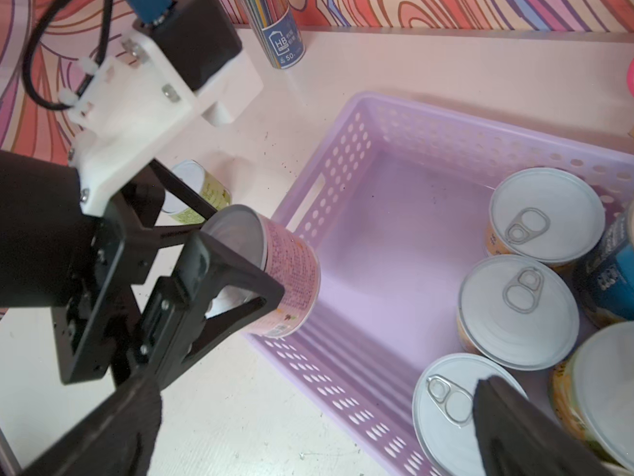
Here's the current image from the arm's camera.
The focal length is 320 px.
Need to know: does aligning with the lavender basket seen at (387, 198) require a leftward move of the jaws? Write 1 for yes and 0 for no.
0

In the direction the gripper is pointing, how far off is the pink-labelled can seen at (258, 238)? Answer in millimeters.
114 millimeters

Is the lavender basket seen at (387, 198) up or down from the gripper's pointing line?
down

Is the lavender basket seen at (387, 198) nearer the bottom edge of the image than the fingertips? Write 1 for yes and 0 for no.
0

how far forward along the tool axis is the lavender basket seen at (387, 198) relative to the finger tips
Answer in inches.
11.2 inches

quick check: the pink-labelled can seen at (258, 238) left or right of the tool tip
left

